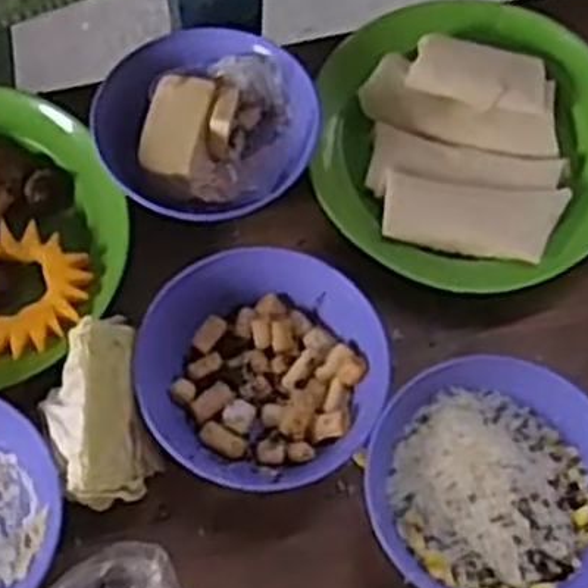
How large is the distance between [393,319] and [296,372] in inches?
3.15

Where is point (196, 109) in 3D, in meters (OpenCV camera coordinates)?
(-0.067, -0.126, 0.733)

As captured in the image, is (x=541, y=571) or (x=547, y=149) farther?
(x=547, y=149)

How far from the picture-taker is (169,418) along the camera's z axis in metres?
0.645

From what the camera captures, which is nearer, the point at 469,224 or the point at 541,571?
the point at 541,571

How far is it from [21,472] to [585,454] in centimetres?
34.0

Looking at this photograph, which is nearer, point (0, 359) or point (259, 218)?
point (0, 359)

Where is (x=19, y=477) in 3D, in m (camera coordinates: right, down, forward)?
(-0.166, 0.111, 0.644)

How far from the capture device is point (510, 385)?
0.670 metres

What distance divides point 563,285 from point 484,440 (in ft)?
0.454

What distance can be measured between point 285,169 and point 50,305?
0.591ft

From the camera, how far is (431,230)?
2.346 feet

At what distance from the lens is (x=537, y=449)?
661 millimetres

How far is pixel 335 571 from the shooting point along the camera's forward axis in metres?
0.640

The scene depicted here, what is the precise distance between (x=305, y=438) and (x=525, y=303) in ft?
0.595

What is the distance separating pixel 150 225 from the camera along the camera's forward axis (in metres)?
0.694

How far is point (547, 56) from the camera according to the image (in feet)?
2.570

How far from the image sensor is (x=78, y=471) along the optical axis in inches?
23.82

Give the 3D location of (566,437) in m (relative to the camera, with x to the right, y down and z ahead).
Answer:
(0.165, 0.087, 0.664)

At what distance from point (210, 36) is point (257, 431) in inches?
10.93

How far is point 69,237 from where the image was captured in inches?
28.49
